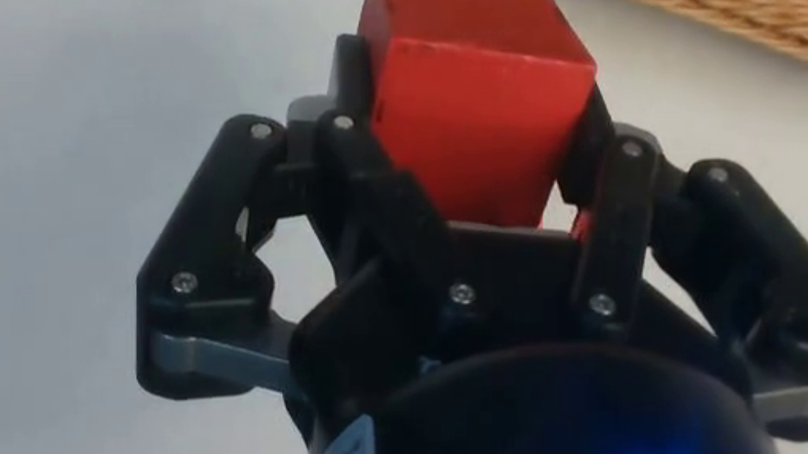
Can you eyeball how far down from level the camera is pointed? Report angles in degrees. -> Around 56°.
